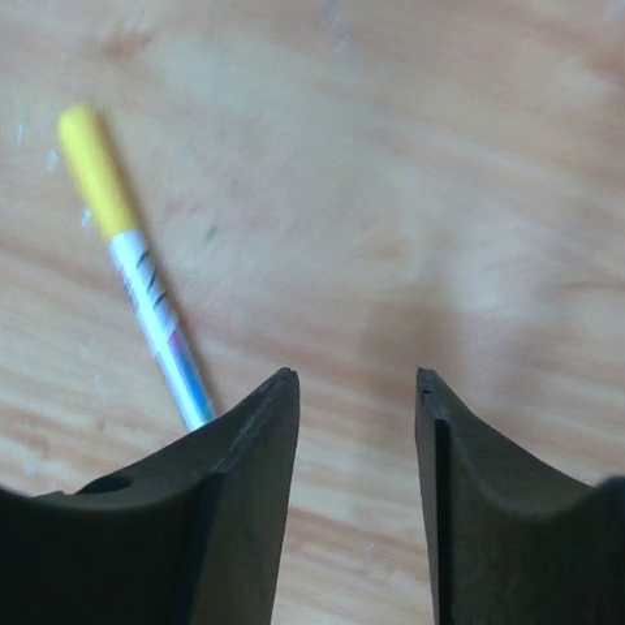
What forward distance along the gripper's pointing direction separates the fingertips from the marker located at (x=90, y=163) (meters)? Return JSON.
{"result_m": 0.075}

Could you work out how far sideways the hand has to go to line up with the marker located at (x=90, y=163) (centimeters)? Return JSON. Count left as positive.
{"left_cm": 9.1}

